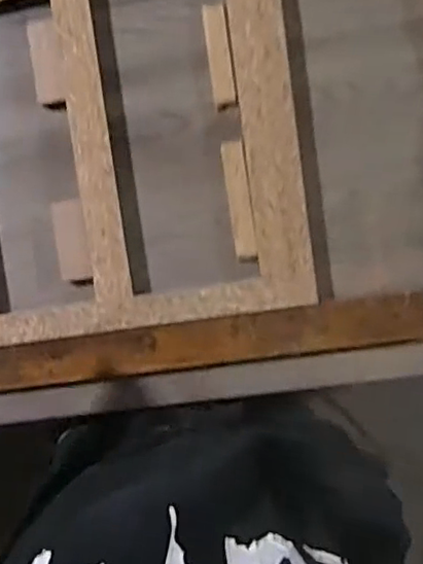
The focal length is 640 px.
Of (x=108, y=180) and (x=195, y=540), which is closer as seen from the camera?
(x=195, y=540)

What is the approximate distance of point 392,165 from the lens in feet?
2.128

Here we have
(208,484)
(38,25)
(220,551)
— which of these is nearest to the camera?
(220,551)

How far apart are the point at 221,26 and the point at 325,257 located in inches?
9.71

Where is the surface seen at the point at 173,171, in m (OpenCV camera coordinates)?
(-0.040, -0.112, 0.658)

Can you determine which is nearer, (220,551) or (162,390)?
(220,551)

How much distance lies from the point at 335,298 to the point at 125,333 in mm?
209

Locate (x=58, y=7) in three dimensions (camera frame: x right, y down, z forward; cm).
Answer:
(-15.1, -26.9, 62.4)

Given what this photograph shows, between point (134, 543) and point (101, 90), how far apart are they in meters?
0.447

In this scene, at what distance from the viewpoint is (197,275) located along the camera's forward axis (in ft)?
2.180

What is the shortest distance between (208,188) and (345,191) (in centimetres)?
13.3

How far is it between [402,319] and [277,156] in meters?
0.197

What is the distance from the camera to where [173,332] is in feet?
2.111

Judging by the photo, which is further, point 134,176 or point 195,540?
point 134,176

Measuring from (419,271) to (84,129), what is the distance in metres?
0.356

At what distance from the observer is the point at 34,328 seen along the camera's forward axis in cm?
64.5

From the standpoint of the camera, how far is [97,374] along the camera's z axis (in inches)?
25.66

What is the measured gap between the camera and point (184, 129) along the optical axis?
2.151 ft

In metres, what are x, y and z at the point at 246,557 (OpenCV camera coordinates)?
(0.018, 0.144, 0.338)

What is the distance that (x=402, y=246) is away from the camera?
0.655m

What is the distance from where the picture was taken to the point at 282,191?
0.636 meters

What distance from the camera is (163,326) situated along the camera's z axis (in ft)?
2.104

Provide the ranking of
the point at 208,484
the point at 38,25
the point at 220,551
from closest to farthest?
the point at 220,551
the point at 208,484
the point at 38,25
